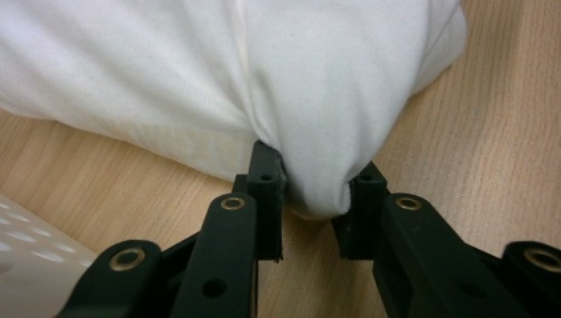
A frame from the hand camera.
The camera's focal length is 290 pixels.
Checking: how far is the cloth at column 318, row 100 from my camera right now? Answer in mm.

approximately 77 mm

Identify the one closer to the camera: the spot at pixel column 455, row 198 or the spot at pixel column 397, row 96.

the spot at pixel column 397, row 96

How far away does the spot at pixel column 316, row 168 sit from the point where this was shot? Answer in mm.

approximately 81 mm

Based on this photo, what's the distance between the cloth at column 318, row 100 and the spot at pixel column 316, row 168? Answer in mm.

approximately 19 mm

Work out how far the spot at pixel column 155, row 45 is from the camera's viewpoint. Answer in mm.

approximately 96 mm

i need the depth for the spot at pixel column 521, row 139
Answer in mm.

approximately 104 mm

